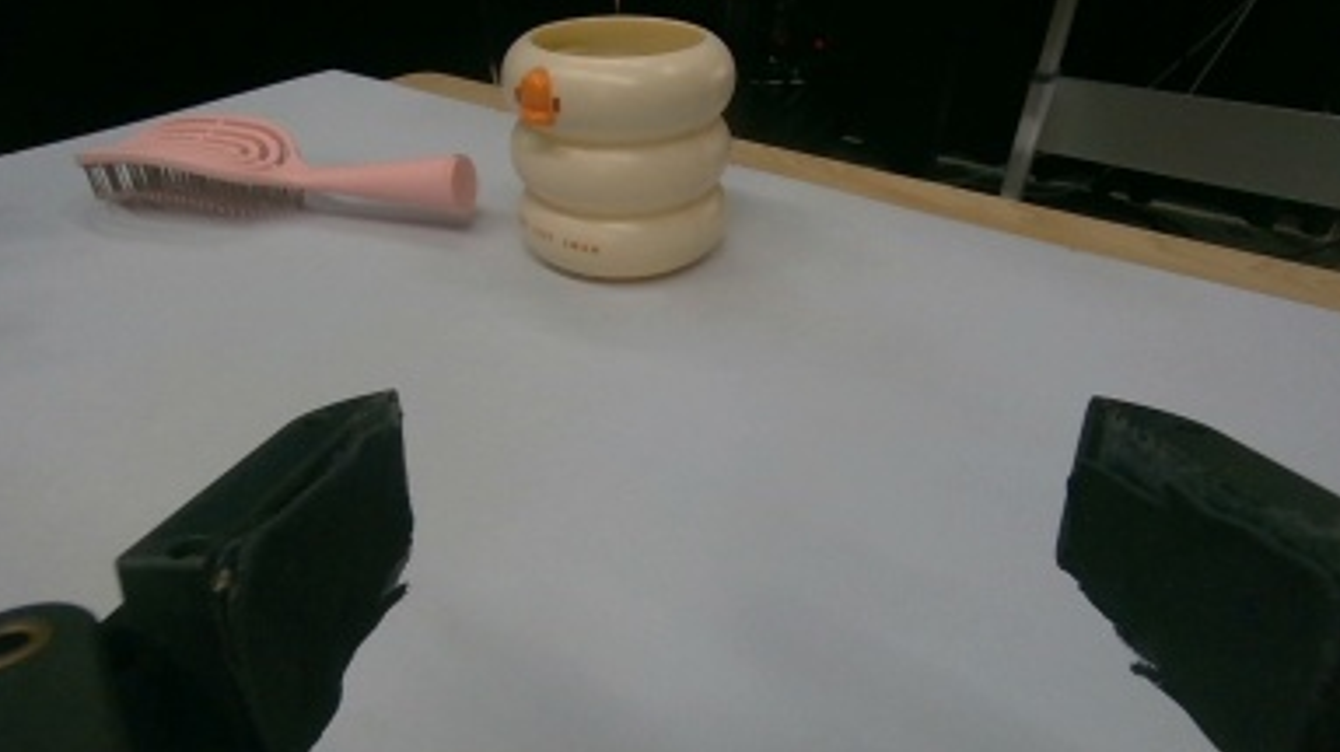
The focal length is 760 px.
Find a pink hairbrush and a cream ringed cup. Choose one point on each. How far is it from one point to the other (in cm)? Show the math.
Pink hairbrush: pixel (274, 166), depth ~ 40.2 cm
Cream ringed cup: pixel (621, 131), depth ~ 30.8 cm
Gap across the image ~ 18.9 cm
Depth gap = 40.2 - 30.8 = 9.4 cm
Distance = sqrt(gap across the image**2 + depth gap**2) = sqrt(18.9**2 + 9.4**2) = 21.1 cm
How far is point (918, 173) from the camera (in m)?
1.692
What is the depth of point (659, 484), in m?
0.249
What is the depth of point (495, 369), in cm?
30.1
